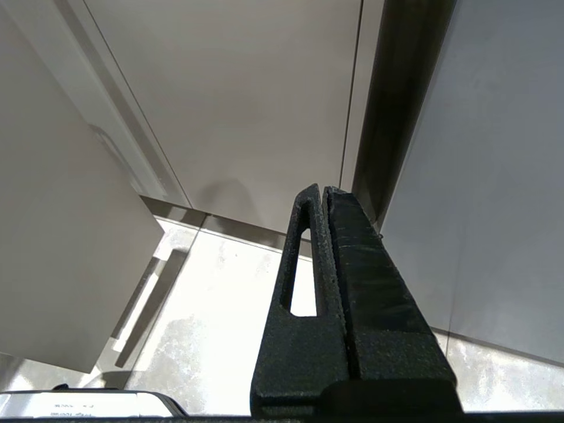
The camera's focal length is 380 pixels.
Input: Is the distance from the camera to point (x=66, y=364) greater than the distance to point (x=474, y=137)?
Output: yep
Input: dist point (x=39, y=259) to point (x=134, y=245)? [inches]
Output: 8.3 in
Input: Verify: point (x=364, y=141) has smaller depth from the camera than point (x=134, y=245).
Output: yep
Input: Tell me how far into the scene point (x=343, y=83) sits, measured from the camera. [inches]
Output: 16.2 in
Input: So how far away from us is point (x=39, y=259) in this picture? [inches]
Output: 19.8 in
